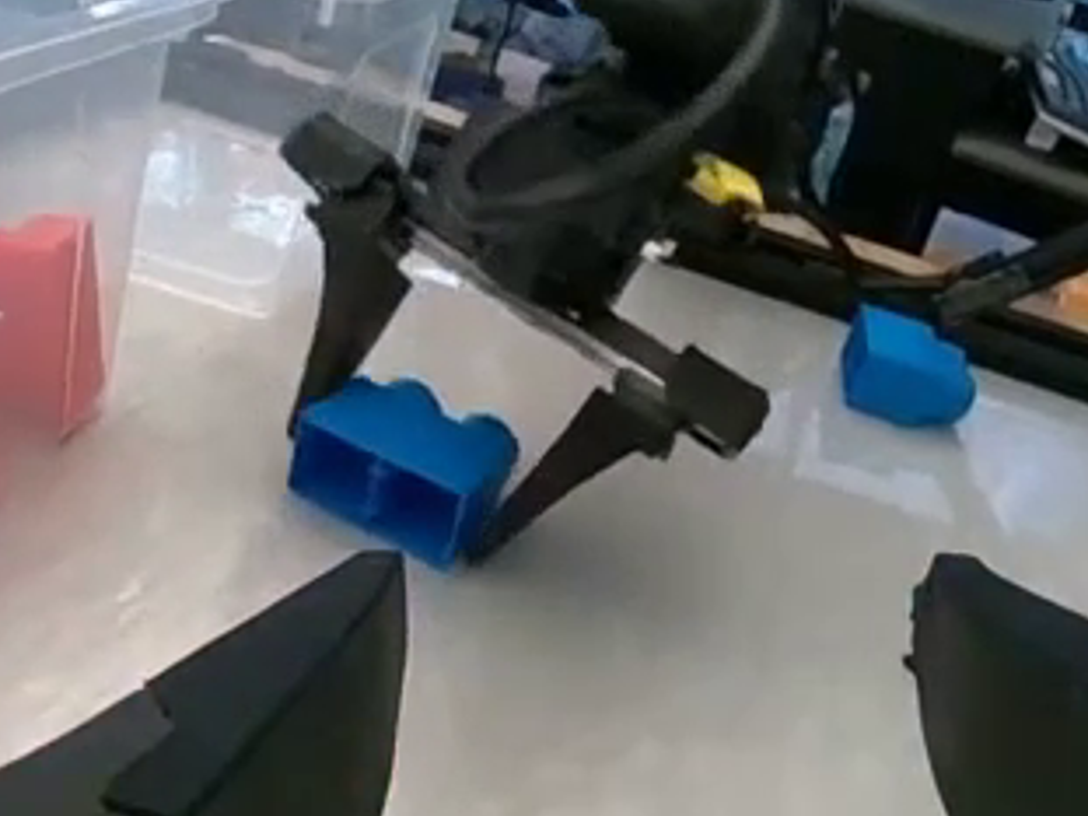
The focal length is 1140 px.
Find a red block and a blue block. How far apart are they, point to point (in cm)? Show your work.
Red block: pixel (15, 271), depth ≈ 31.4 cm
Blue block: pixel (397, 464), depth ≈ 35.7 cm
Difference in the image plane ≈ 11.6 cm
Depth difference = 35.7 − 31.4 = 4.3 cm
Straight-line distance = √(difference in the image plane² + depth difference²) = √(11.6² + 4.3²) = 12.4 cm
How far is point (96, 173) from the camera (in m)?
0.335
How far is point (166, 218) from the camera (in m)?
0.462
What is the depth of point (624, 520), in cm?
41.7
